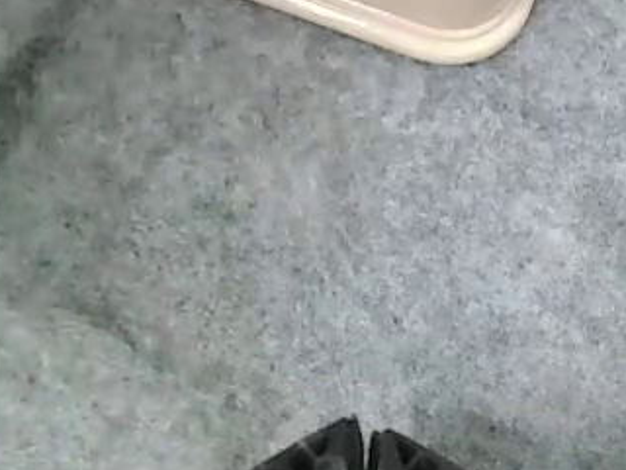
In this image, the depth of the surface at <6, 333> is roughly 0.165 metres.
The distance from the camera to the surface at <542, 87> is 0.183 metres.
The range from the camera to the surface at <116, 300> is 0.168 metres.
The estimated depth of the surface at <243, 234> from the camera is 0.172 metres.
